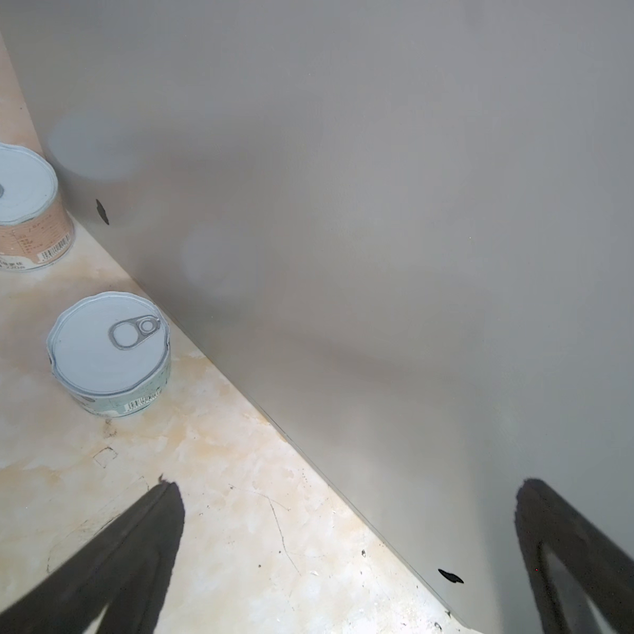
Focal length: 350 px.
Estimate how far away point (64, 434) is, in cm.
26.7
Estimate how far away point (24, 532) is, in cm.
23.7
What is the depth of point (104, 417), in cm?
28.1
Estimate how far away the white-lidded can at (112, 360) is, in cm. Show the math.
Real size ≈ 8.9 cm
Endpoints: (99, 294), (123, 415)
Apparent size = √((123 − 99)² + (415 − 294)²) = 123 px
Distance = focal length × real size ÷ apparent size = 350 × 8.9 ÷ 123 = 25.3 cm
